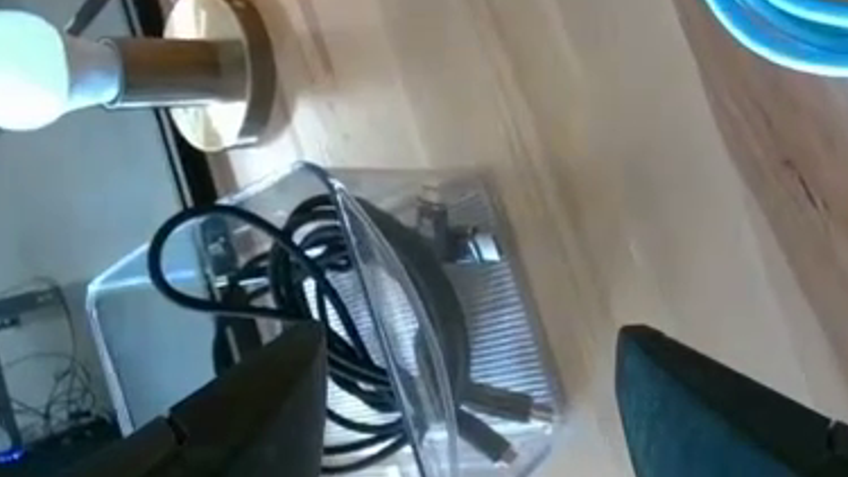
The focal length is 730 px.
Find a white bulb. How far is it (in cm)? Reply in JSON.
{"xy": [32, 75], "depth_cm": 35.7}
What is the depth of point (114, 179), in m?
2.424
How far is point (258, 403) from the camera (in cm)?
7.9
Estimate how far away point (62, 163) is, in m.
2.678
